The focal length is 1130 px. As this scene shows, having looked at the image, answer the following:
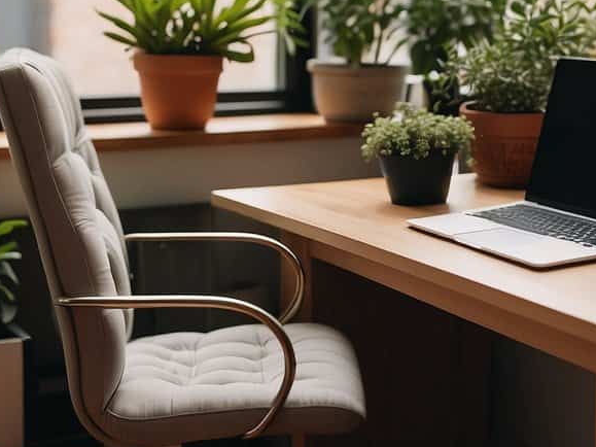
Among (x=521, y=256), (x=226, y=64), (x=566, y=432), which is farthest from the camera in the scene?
(x=226, y=64)

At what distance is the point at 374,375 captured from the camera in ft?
8.50

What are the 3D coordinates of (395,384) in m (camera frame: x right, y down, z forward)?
(0.22, 0.37, 2.63)

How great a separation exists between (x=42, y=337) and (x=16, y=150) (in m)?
1.21

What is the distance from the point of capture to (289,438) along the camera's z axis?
287 cm

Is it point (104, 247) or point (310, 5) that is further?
point (310, 5)

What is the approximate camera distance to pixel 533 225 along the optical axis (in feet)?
6.82

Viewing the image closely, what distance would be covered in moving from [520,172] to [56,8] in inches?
57.5

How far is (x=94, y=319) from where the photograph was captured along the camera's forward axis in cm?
187

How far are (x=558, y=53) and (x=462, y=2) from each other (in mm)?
380

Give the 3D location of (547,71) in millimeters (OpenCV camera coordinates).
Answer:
(544, -332, 2470)

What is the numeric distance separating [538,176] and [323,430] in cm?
70

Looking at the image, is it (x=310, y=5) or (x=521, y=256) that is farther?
(x=310, y=5)

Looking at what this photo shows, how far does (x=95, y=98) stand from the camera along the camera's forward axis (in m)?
3.16

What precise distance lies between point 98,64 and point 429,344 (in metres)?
1.28

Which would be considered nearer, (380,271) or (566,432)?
(380,271)

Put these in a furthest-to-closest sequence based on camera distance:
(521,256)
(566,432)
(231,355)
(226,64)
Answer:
1. (226,64)
2. (566,432)
3. (231,355)
4. (521,256)

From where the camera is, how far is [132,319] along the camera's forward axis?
2.24 metres

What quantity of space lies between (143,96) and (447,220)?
45.9 inches

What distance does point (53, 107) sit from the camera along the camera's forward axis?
6.23 feet

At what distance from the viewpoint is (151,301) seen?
1.85 meters

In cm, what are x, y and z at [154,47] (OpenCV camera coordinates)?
(-37, -46, 293)

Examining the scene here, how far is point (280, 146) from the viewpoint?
3.15 m
